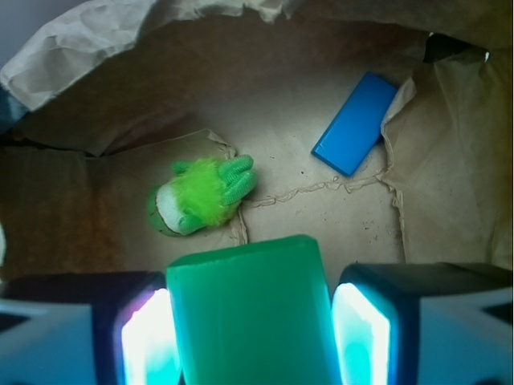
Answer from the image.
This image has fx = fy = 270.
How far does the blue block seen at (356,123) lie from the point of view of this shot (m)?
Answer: around 0.18 meters
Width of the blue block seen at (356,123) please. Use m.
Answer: around 0.03 meters
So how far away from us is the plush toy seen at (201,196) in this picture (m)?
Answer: around 0.16 meters
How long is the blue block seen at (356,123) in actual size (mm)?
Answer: around 72 millimeters
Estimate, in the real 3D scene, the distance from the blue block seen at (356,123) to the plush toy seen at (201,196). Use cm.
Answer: around 12 centimeters
